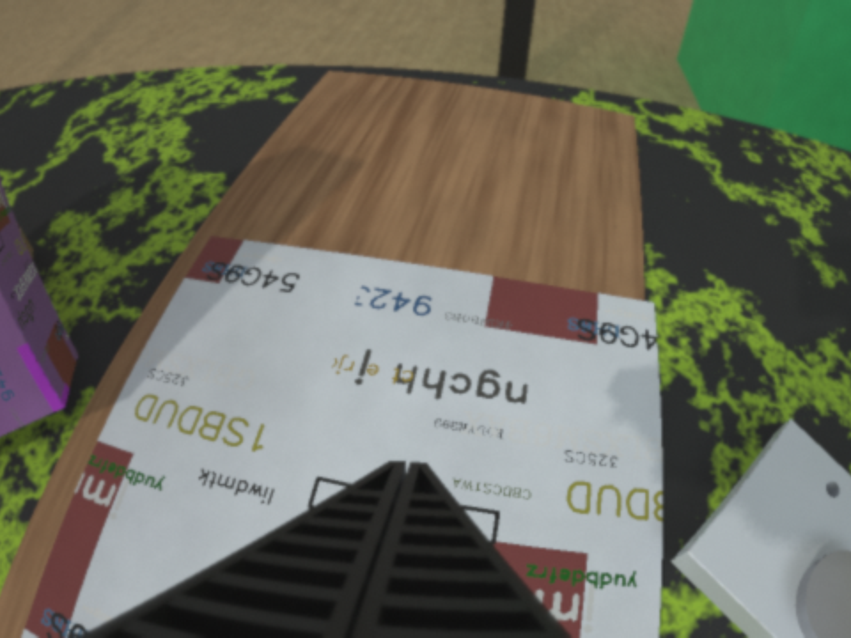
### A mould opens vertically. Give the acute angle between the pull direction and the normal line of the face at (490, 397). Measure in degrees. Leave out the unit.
0

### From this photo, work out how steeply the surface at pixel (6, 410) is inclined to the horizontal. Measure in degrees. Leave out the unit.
67

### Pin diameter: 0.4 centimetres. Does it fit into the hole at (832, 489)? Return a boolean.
True

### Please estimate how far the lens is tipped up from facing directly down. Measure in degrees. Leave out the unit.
38

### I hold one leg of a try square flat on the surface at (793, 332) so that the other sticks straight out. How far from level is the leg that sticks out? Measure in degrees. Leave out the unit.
90

